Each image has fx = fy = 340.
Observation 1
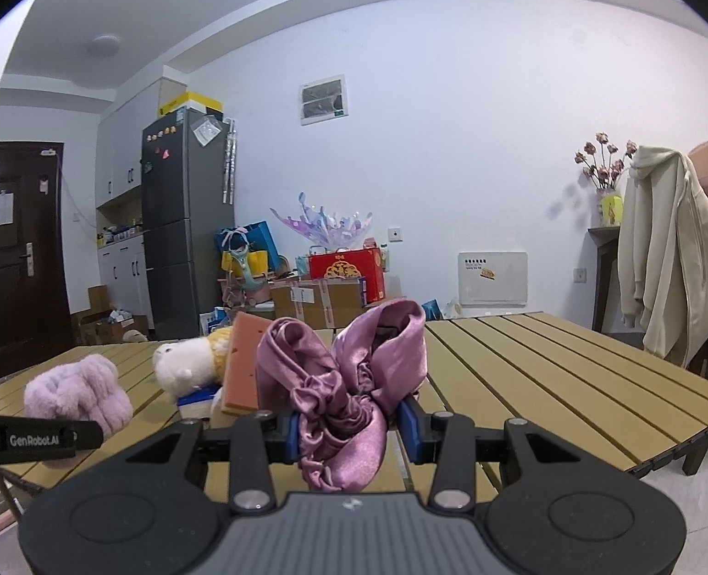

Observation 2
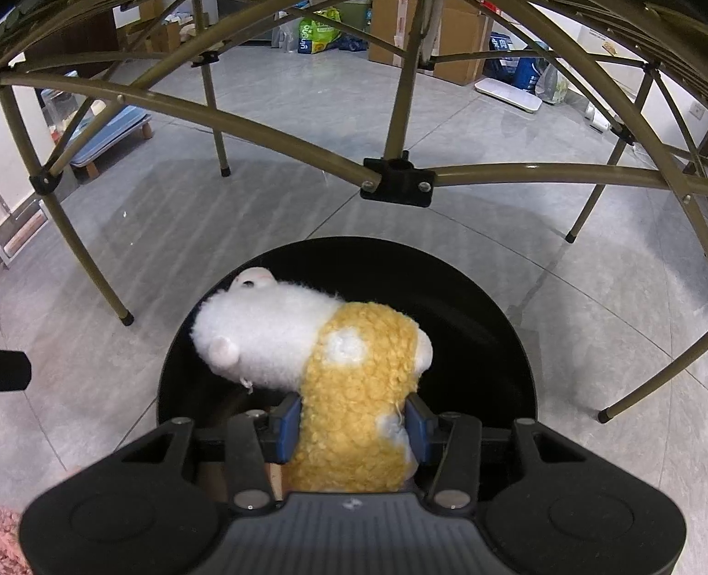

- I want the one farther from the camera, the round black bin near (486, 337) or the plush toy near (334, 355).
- The round black bin
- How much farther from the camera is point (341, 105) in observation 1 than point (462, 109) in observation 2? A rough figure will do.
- 3 ft
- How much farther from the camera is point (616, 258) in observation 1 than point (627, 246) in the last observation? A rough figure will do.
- 3 ft
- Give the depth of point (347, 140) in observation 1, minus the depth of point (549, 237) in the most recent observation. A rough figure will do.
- 5 ft
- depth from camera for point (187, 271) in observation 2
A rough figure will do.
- ~2 ft
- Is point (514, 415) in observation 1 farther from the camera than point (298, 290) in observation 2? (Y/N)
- Y
